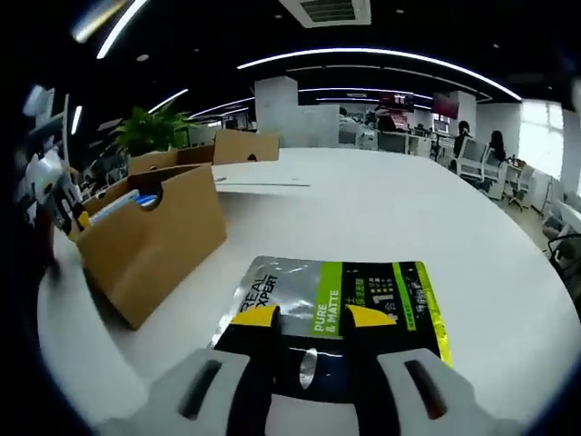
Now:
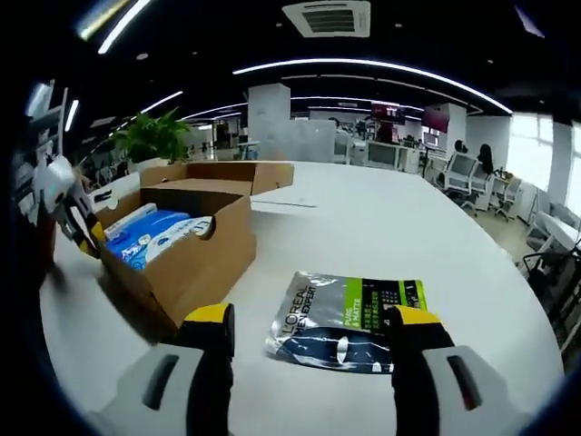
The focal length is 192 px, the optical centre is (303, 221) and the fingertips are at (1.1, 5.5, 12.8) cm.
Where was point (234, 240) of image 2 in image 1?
[190, 215]
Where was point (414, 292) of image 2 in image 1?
[415, 276]
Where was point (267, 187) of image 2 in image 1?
[238, 158]
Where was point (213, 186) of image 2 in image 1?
[190, 165]
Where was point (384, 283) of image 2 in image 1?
[373, 268]
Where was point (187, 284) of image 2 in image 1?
[126, 261]
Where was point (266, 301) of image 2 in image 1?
[221, 290]
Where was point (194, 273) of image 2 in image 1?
[136, 250]
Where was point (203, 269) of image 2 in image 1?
[147, 245]
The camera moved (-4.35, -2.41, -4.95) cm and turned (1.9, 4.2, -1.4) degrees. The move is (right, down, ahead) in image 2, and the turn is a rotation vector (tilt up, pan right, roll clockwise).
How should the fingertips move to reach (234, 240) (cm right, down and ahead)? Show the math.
Same point in image 1: (190, 215)
Lens distortion: too large to triangulate
Estimated depth ≈ 20.2 cm
Right of the camera ≈ -7.6 cm
Down from the camera ≈ 2.1 cm
From the fingertips = (right, down, depth) - fingertips = (-7.6, 2.1, 20.2) - (1.1, 5.5, 12.8) = (-8.7, -3.4, 7.4) cm
Between the fingers? no
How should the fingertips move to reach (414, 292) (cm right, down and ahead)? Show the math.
Same point in image 1: (415, 276)
Lens distortion: too large to triangulate
Estimated depth ≈ 19.0 cm
Right of the camera ≈ 13.3 cm
Down from the camera ≈ 8.4 cm
From the fingertips = (right, down, depth) - fingertips = (13.3, 8.4, 19.0) - (1.1, 5.5, 12.8) = (12.2, 2.9, 6.2) cm
Between the fingers? no
